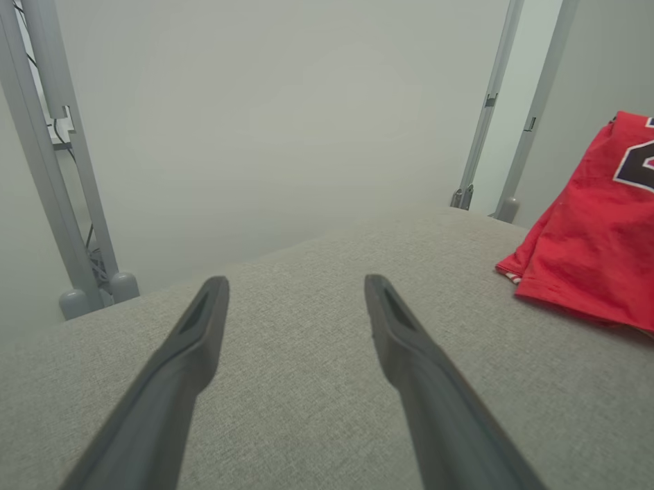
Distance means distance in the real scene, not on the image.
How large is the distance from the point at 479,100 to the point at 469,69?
112mm

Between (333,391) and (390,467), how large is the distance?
5.5 centimetres

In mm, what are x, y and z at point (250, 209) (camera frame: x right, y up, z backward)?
(-149, 69, -662)

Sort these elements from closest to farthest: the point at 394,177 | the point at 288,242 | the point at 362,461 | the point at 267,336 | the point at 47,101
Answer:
1. the point at 362,461
2. the point at 267,336
3. the point at 47,101
4. the point at 288,242
5. the point at 394,177

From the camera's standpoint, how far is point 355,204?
83.8 centimetres

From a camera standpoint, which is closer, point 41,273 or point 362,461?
point 362,461

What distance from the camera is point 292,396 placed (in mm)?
210

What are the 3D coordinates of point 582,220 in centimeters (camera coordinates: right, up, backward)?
(23.5, 2.2, -32.5)

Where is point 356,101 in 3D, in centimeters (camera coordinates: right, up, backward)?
(5.9, 29.3, -71.3)

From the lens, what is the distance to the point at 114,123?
463 mm

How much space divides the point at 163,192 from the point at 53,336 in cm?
32.8

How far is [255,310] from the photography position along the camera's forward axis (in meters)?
0.290

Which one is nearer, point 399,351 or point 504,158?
point 399,351

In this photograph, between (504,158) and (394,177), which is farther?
(504,158)

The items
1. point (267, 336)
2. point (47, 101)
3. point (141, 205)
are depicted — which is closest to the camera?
point (267, 336)

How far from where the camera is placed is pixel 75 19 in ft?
1.292

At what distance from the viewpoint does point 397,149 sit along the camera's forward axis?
84.7cm

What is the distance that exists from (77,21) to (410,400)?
550 millimetres

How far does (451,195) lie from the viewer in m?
1.082

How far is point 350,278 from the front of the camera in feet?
1.132

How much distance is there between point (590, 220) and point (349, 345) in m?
0.252

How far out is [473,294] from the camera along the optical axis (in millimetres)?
330

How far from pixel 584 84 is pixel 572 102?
0.151ft
